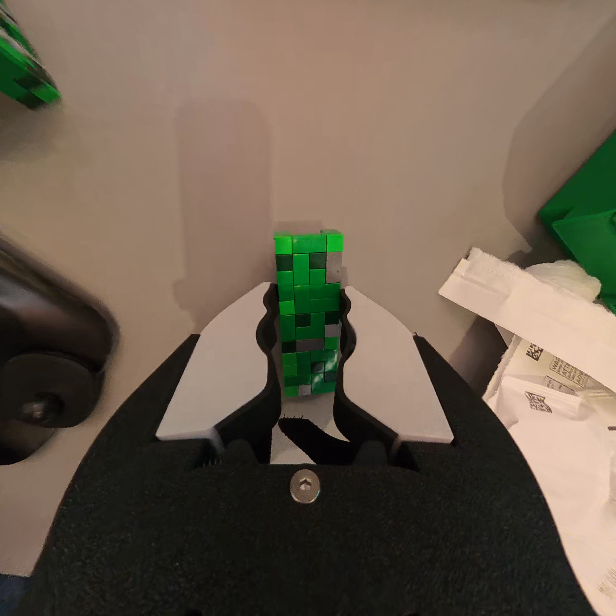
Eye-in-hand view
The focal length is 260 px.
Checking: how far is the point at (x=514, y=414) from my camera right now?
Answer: 145 mm
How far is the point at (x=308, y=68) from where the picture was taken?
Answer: 138 mm
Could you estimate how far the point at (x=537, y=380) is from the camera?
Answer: 154 mm
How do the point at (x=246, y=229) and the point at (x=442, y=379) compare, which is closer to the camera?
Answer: The point at (x=442, y=379)
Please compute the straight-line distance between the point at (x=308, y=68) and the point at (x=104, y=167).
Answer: 120 mm
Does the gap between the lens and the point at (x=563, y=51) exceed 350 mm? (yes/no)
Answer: No
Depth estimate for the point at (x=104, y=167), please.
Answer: 136 mm
